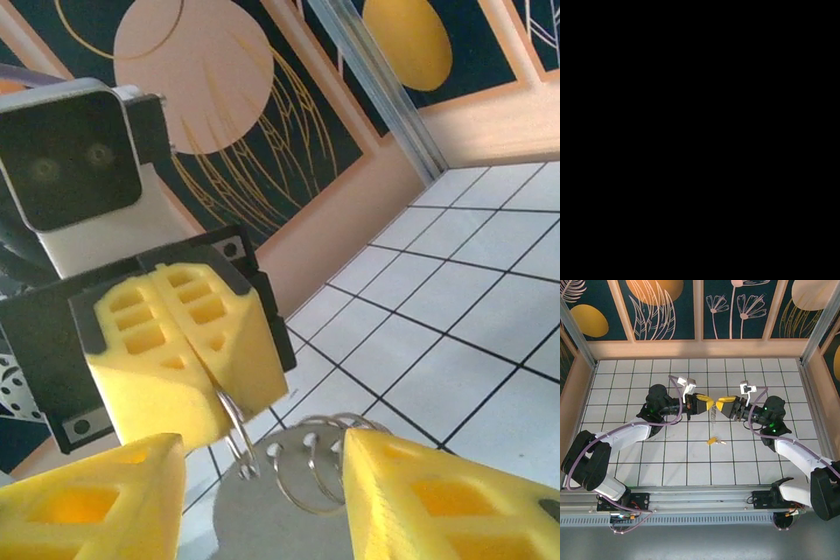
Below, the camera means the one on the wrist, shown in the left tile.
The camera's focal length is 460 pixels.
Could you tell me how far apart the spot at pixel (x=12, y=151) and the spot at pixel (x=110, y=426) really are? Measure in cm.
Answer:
The distance is about 10.6 centimetres.
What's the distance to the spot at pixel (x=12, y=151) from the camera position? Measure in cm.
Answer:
14.3 centimetres from the camera.
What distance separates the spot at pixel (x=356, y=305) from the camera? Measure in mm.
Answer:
Looks like 673 millimetres.
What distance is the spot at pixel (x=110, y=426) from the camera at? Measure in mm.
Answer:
176 millimetres.
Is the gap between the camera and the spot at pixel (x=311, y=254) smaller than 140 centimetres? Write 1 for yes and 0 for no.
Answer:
1
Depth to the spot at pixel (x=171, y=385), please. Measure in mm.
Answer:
Its depth is about 107 millimetres.
